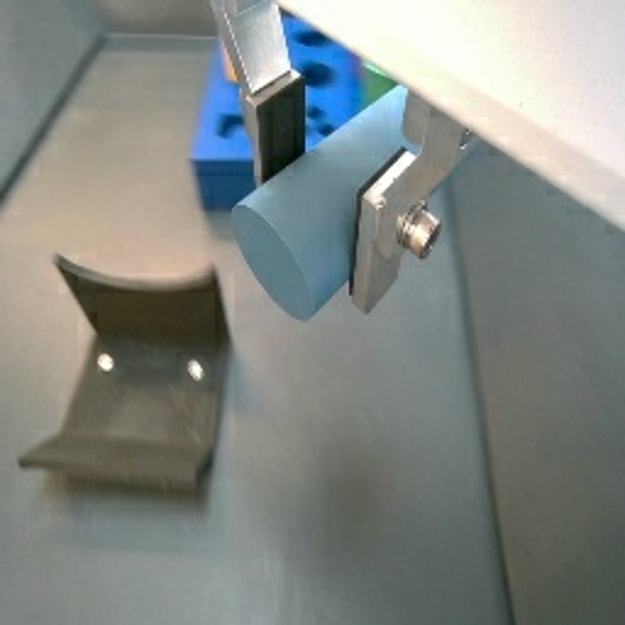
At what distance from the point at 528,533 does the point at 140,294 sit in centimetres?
29.7

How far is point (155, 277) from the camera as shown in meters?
0.366

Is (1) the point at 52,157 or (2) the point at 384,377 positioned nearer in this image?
(2) the point at 384,377

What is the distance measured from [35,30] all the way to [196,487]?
52.0 cm

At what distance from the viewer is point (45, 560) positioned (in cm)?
25.4

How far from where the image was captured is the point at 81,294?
29.5cm

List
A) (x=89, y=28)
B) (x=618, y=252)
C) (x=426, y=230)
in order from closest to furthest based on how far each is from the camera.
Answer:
(x=426, y=230) < (x=618, y=252) < (x=89, y=28)

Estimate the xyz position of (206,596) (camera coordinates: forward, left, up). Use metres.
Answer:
(0.244, 0.064, -0.138)

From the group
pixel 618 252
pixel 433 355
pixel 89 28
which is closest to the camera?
pixel 618 252

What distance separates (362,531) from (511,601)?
3.78 inches

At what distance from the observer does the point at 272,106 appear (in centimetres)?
12.7

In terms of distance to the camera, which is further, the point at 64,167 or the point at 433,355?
the point at 64,167

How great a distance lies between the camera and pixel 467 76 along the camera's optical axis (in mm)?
65

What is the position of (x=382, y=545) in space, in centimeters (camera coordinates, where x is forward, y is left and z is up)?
(25.8, -5.2, -11.9)

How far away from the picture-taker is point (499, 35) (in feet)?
0.200

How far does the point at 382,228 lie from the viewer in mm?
108

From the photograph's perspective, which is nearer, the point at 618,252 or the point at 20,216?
the point at 618,252

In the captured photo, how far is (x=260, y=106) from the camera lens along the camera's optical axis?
0.125 metres

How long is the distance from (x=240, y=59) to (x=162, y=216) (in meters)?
0.314

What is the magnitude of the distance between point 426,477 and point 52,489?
273 millimetres

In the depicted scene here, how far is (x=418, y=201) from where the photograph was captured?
10.9cm

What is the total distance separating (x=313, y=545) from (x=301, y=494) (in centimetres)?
2.7

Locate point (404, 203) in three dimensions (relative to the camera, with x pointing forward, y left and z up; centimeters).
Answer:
(10.8, -2.8, 2.3)
